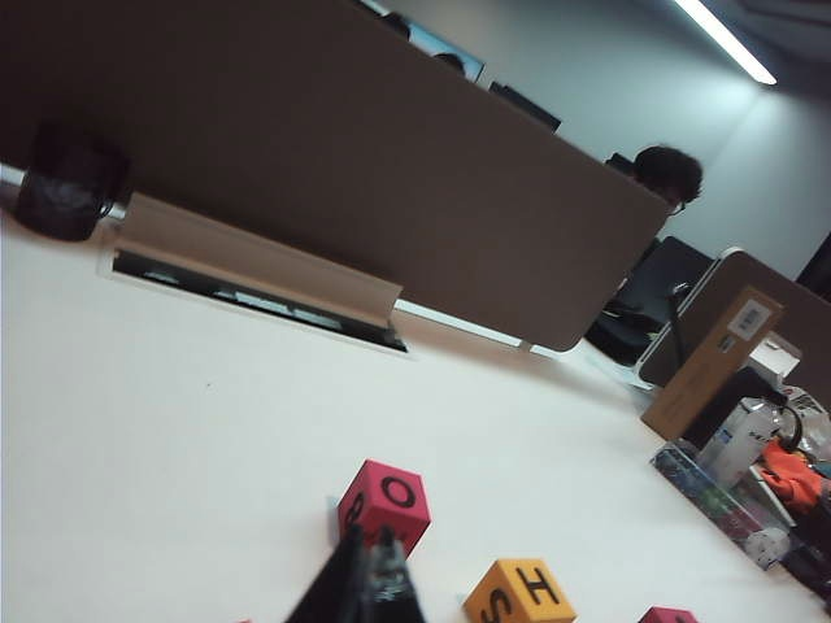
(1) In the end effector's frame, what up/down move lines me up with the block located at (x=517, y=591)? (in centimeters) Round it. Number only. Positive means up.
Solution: -30
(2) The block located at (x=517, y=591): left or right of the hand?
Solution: right
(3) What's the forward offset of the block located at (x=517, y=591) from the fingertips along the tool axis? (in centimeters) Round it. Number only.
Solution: 21
